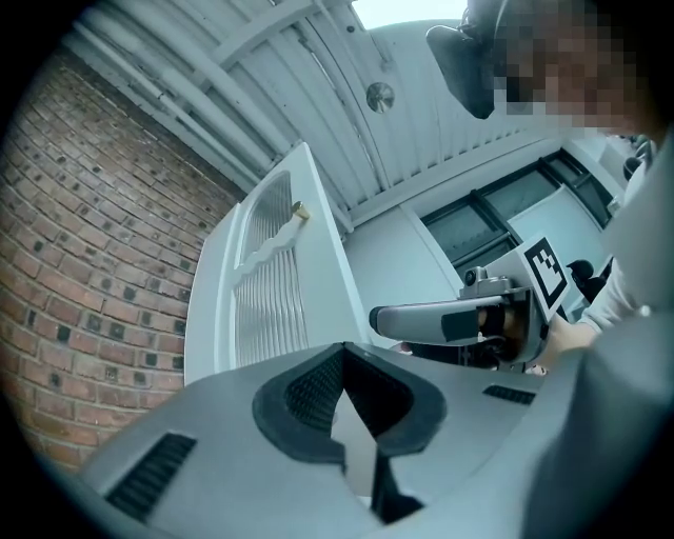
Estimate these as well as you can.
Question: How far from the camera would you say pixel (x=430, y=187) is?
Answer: 150.1 centimetres

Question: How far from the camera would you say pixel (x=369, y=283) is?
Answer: 150.9 centimetres

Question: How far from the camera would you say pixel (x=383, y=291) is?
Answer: 141.2 centimetres

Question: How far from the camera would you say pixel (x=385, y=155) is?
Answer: 133.9 centimetres

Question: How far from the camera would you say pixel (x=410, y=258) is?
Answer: 140.8 centimetres

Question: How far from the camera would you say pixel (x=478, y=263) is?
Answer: 132.2 centimetres

